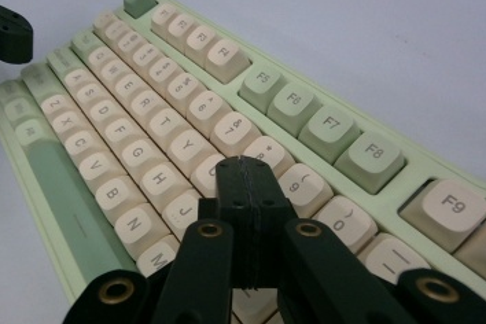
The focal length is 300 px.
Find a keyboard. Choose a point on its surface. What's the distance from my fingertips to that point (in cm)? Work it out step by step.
Where the fingertips would meet: pixel (237, 179), depth ≈ 11.2 cm
Keyboard: pixel (153, 99), depth ≈ 15.2 cm
Forward = object depth - fingertip depth = 15.2 - 11.2 = 4.0 cm
Right of the fingertips ≈ -4.0 cm
Down from the fingertips ≈ -3.8 cm
Straight-line distance = √(forward² + right² + down²) = √(4.0² + (-4.0)² + (-3.8)²) = 6.8 cm
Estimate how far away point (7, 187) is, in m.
0.18
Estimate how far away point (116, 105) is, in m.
0.16
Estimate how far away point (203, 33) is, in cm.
16.1
